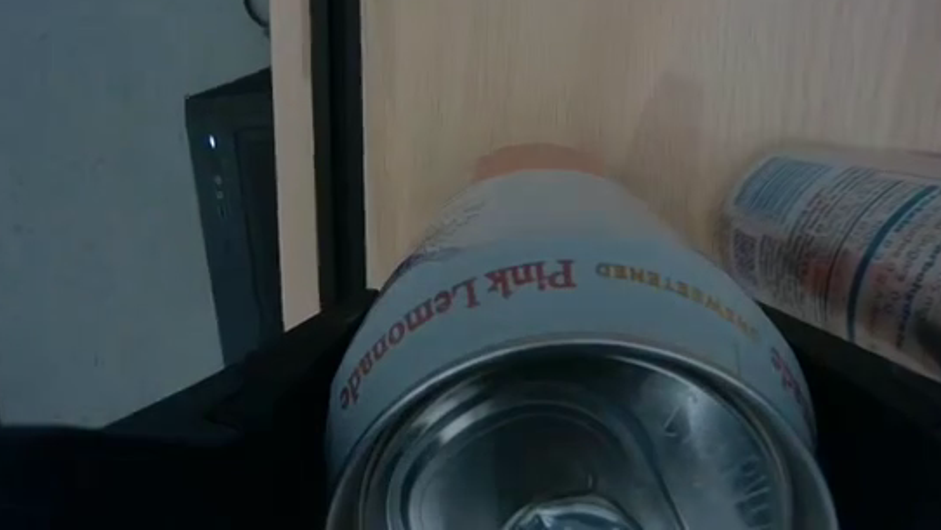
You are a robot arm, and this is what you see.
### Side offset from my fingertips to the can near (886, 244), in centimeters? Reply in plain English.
The side-to-side move that centers the gripper on the can near (886, 244) is 6.7 centimeters right.

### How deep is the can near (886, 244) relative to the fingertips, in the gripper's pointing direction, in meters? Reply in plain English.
Counting only the direction the gripper points, the can near (886, 244) is ahead of the jaw tips by 0.006 meters.

